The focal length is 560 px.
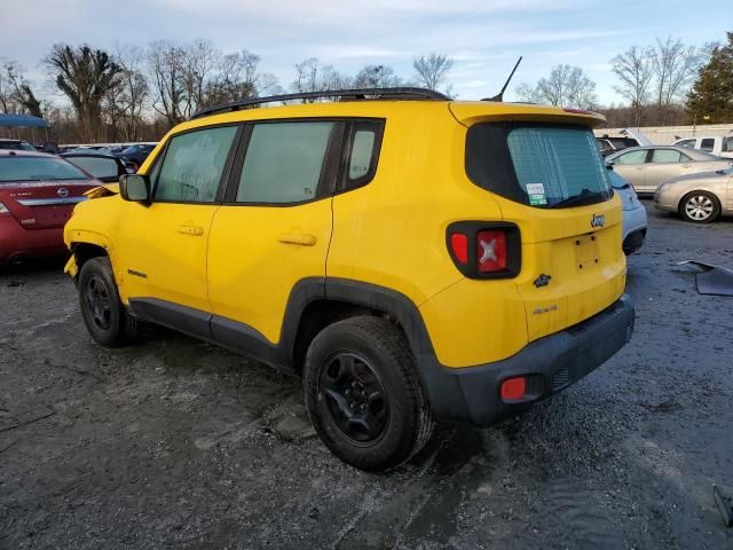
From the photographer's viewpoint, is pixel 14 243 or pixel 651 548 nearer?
pixel 651 548

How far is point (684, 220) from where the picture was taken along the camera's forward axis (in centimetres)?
1162

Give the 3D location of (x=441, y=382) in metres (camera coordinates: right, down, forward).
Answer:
(0.32, 0.46, 2.37)

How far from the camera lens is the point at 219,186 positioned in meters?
3.38

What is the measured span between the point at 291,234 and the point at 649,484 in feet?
6.94

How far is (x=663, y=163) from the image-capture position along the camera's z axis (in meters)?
14.1

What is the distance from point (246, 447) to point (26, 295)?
185 inches

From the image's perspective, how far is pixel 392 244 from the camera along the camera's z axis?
245 centimetres

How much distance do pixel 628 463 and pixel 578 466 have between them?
0.85ft

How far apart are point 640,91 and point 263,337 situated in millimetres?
76527

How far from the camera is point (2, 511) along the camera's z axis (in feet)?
8.36

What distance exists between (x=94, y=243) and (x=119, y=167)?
250 inches

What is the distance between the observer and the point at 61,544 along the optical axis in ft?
7.65

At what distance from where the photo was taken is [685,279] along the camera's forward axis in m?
6.61

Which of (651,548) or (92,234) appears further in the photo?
(92,234)

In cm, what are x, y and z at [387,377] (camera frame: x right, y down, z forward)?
(10, 46, 252)

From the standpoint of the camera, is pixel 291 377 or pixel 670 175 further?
pixel 670 175

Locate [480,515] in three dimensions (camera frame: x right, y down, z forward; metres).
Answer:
(0.50, 1.06, 2.46)

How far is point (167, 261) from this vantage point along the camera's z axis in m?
3.64

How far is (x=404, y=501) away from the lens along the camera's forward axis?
2.57m

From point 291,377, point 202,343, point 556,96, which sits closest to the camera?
point 291,377

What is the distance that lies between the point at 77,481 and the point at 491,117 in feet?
8.69

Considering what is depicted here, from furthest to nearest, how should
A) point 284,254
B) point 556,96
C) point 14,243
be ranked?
point 556,96 > point 14,243 > point 284,254
